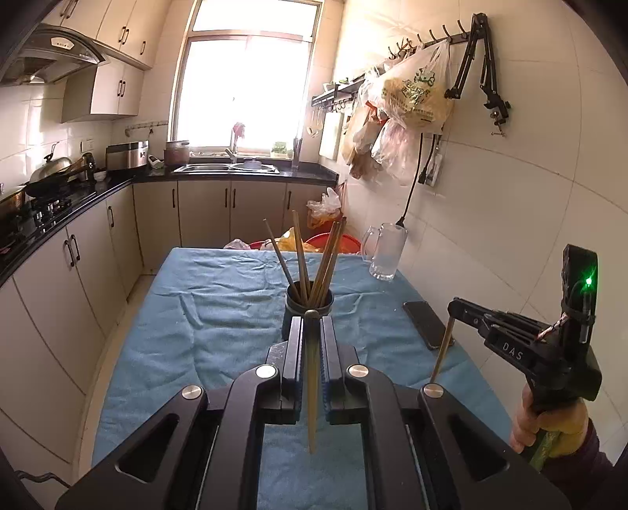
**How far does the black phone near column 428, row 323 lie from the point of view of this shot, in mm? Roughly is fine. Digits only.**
525

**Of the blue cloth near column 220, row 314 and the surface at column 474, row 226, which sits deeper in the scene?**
surface at column 474, row 226

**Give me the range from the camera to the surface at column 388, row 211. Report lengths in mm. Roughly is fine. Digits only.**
1017

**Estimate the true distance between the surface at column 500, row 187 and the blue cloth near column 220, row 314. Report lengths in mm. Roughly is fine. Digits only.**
746

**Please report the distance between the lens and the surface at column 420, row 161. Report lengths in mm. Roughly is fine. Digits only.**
764

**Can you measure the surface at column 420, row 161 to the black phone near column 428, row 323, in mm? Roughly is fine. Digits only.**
580

